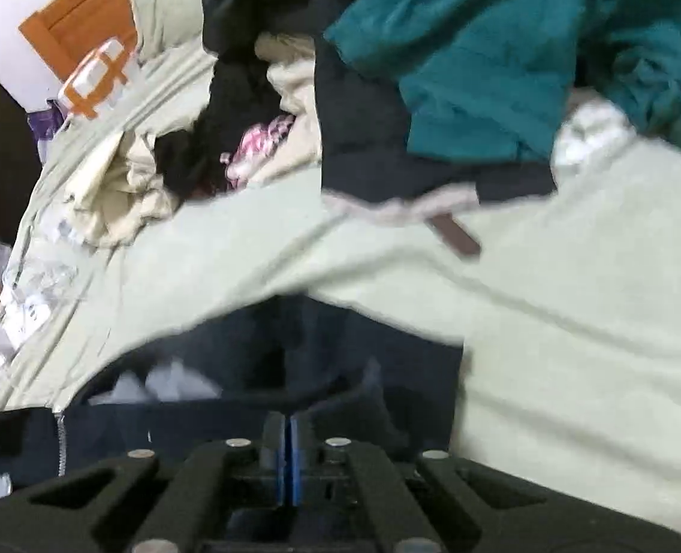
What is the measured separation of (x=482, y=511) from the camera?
0.06 m

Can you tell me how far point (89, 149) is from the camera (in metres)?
1.00

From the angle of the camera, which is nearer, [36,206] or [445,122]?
[445,122]

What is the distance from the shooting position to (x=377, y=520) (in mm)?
62

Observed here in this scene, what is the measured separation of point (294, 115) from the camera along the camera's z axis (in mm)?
645

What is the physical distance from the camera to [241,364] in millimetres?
359

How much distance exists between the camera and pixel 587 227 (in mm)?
383

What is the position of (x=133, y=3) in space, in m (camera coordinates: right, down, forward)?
(-0.658, -0.947, 1.196)

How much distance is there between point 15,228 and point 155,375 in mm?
2068

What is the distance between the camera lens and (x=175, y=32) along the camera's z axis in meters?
1.22

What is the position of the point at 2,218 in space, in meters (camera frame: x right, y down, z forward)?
(-1.631, -0.327, 1.728)

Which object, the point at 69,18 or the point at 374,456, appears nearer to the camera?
the point at 374,456

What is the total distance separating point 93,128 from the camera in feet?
3.58

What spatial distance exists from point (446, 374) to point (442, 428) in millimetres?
42

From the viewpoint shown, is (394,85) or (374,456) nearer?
(374,456)

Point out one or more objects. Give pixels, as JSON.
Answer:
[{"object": "zipper", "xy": [60, 435]}]

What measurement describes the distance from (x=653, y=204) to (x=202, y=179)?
1.904 ft

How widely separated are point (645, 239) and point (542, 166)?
0.13m
